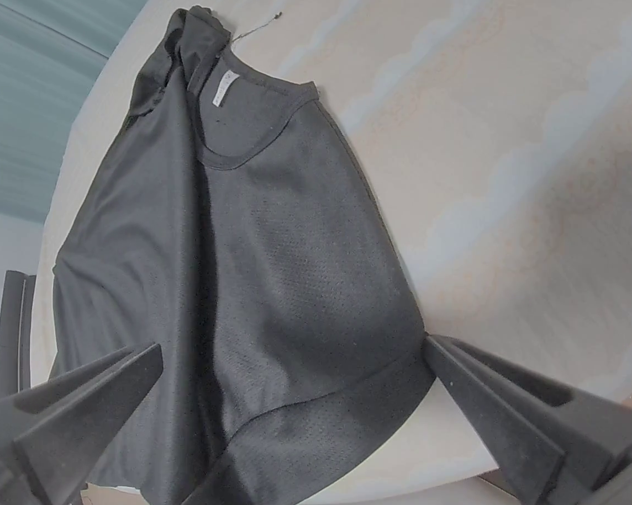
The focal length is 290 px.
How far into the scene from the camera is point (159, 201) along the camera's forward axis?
218mm

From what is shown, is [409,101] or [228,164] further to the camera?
[228,164]

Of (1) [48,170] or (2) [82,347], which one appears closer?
(2) [82,347]

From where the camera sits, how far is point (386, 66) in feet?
0.388

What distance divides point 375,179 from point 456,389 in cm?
8.2

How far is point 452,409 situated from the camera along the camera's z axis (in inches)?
3.49

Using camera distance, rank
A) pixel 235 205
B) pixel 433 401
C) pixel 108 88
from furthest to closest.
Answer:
pixel 108 88
pixel 235 205
pixel 433 401

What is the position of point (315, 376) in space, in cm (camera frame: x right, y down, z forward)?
(0.0, 5.0, 11.3)

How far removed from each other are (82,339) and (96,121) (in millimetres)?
564

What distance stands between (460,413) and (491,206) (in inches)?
2.74

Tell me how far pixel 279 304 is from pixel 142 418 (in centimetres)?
15.8

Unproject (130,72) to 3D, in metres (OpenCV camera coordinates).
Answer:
(-0.388, -0.368, 0.443)

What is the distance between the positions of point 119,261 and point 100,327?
3.11 inches

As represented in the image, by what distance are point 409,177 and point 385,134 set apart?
0.024 metres

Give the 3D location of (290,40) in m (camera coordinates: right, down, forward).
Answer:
(-0.015, -0.144, 0.161)

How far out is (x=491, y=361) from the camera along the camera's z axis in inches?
2.97

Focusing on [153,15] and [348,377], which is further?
[153,15]

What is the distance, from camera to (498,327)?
84 mm

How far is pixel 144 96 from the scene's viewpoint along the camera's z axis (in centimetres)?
26.9

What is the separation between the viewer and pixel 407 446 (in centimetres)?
9.4

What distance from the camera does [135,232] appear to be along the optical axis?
9.40 inches

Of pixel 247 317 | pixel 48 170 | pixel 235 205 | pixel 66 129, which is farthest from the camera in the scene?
pixel 48 170

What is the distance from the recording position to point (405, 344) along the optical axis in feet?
0.317
